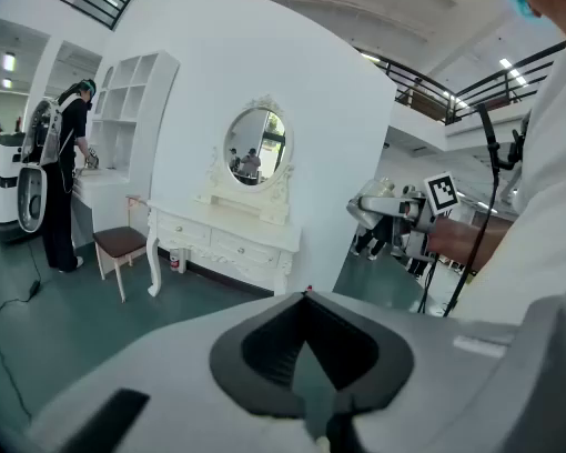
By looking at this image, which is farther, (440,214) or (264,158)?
(264,158)

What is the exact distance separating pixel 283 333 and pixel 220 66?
1.803 meters

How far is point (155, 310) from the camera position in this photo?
1.111 metres

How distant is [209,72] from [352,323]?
1.837 metres

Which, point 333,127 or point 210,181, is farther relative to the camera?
point 210,181

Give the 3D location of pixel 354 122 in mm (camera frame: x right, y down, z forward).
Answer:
(501, -737, 996)

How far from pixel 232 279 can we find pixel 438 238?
162.8 cm

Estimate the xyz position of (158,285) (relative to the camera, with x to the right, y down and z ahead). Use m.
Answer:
(-1.017, 0.492, 1.179)

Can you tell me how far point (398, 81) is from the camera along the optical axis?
1668 millimetres

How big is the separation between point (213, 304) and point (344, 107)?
189.4cm

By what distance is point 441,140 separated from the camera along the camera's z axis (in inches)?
69.60

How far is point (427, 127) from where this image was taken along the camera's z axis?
1.776 metres

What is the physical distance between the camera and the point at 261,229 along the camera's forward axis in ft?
3.379

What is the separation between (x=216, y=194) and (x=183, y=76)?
1.254 meters

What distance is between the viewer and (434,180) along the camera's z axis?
212mm

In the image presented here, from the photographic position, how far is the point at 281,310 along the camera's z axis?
3.49 inches

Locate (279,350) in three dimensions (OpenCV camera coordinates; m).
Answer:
(-0.003, 0.070, 0.084)

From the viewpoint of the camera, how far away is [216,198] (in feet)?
4.021

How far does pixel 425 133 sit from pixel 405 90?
31.52 inches

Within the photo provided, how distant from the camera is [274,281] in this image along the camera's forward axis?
0.964 m

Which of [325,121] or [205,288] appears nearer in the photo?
[325,121]
